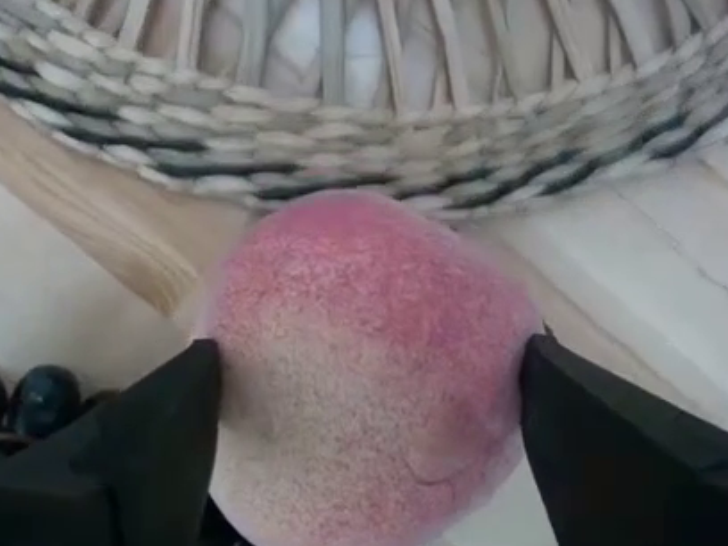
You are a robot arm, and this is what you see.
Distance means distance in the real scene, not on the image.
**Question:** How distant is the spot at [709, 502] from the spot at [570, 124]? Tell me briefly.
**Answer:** Around 112 millimetres, point to point.

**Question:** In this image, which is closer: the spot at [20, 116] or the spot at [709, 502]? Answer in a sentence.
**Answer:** The spot at [709, 502] is closest.

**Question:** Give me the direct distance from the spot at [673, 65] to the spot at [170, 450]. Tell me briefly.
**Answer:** About 150 millimetres.

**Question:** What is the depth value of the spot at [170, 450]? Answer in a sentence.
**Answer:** It's roughly 76 millimetres from the lens.

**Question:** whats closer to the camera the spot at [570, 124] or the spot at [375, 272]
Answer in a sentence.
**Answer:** The spot at [375, 272] is in front.

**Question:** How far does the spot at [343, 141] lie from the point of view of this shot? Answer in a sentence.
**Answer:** It's 152 millimetres away.

